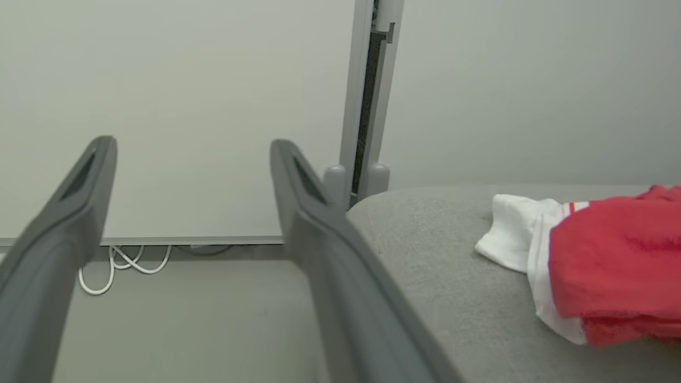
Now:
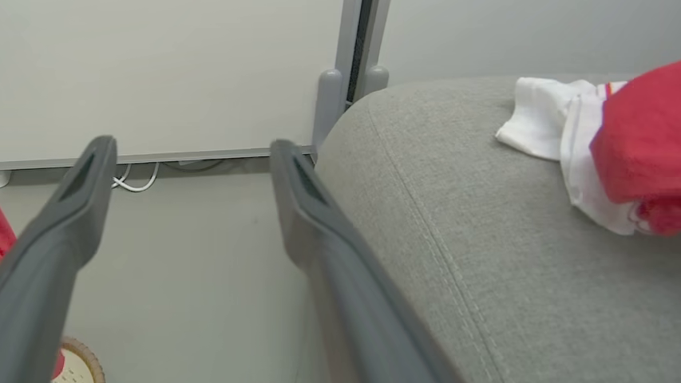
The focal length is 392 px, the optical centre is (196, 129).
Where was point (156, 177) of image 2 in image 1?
[168, 260]
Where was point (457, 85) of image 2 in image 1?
[444, 195]
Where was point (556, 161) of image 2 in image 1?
[524, 274]
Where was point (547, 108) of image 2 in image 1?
[518, 224]
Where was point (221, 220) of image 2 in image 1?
[230, 307]
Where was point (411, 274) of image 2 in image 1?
hidden
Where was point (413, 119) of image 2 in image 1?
[405, 226]
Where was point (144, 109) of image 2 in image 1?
[162, 195]
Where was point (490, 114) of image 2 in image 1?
[473, 225]
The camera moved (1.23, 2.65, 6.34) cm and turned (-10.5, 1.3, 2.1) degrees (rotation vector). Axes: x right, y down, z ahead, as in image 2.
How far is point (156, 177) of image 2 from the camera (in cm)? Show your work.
Match in image 1: (168, 260)
Lens distortion: small
Without the rotation = (168, 260) rotated by (10.5, -1.3, -2.1) degrees = (164, 185)
Parallax in x = 164 - 156 = 8 px, too small to triangulate
Estimated depth ≈ 84.8 cm
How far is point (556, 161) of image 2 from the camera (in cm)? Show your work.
Match in image 1: (524, 274)
Lens distortion: too large to triangulate
Estimated depth ≈ 26.2 cm
